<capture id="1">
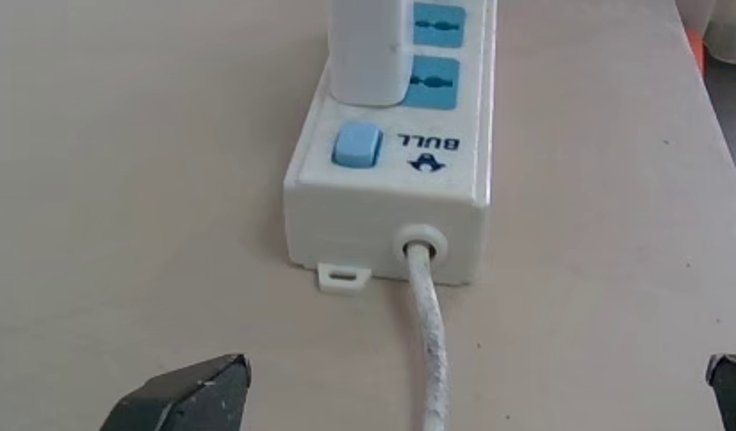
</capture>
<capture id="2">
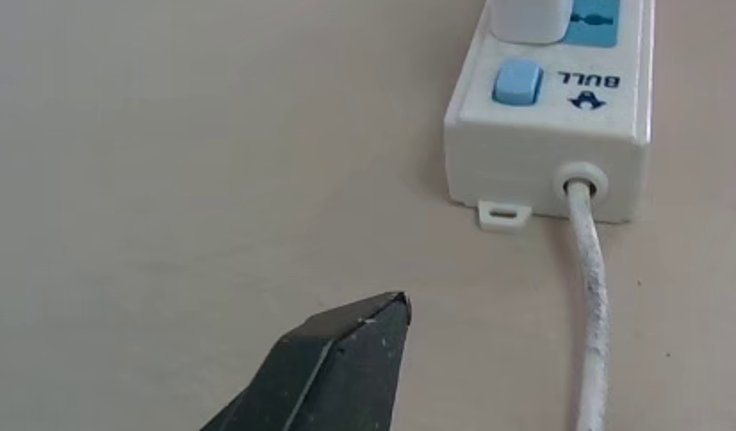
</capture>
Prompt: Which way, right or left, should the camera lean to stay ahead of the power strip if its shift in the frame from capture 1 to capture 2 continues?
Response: right

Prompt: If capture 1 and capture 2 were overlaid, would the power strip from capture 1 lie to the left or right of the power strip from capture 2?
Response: left

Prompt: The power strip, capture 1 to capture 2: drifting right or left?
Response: right

